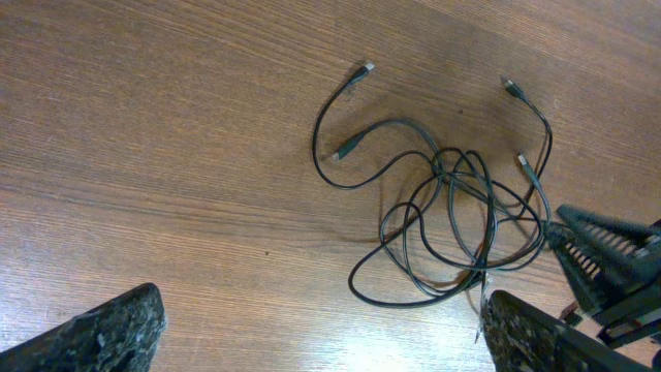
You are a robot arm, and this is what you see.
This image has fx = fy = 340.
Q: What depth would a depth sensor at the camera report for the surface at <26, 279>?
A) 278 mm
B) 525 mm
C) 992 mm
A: A
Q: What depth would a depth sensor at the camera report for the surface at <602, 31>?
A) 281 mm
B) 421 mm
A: B
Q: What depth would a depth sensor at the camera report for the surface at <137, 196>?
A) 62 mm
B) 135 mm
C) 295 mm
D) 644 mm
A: C
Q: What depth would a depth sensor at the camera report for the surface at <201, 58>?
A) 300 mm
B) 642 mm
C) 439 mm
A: A
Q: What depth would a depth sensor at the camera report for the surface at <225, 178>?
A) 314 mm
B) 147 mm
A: A
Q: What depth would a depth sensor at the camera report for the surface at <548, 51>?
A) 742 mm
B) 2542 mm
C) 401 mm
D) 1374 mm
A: C
